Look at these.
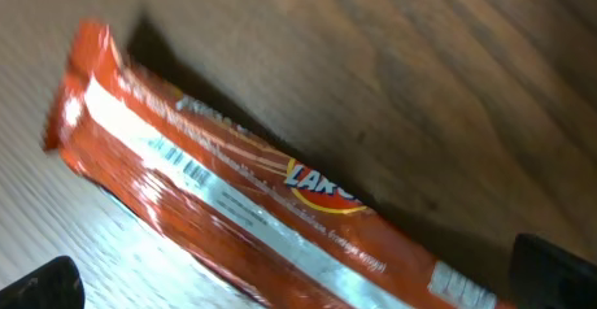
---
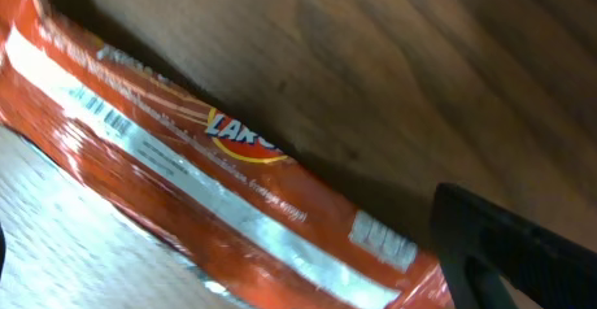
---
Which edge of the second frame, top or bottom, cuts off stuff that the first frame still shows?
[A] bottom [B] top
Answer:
B
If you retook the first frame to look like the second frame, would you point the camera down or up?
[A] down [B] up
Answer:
A
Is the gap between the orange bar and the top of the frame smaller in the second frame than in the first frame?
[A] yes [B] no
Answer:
A
